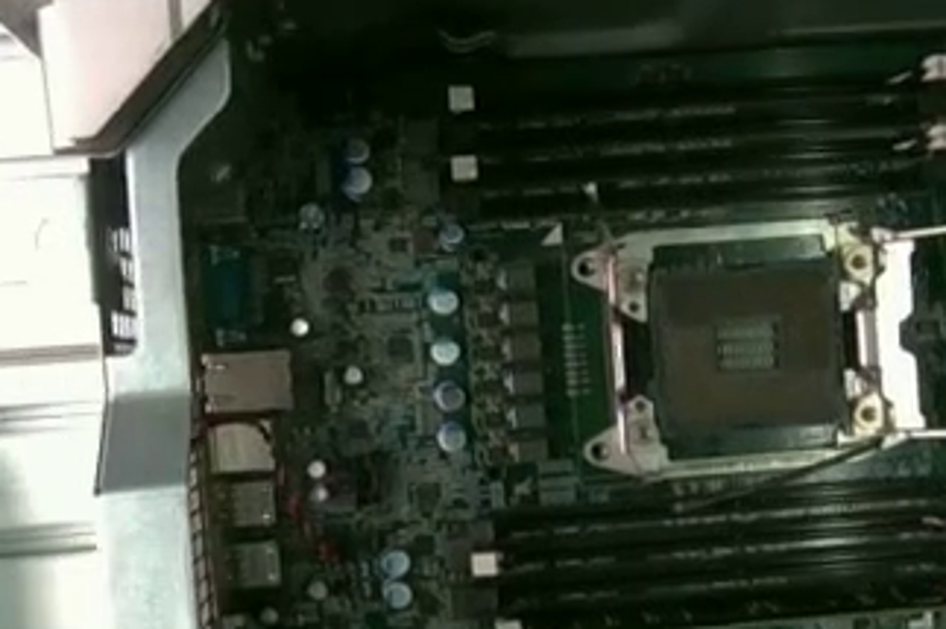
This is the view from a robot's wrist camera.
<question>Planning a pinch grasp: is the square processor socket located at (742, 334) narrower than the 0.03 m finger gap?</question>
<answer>no</answer>
